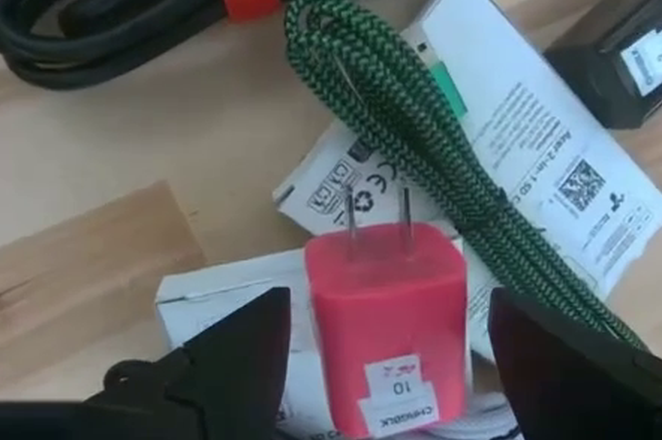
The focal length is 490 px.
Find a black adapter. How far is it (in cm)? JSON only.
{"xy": [652, 36], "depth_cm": 13.4}
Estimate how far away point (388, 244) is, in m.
0.113
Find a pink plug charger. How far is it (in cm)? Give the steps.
Pixel: (385, 270)
Edges: (379, 225), (411, 428)
Span in pixels = sqrt((411 - 379)^2 + (428 - 225)^2) = 206 px
True span ≈ 4.7 cm
Depth = focal length * true span / span in pixels = 490 * 4.7 / 206 = 11.2 cm
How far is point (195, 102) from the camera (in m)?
0.140
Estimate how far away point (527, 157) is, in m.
0.151
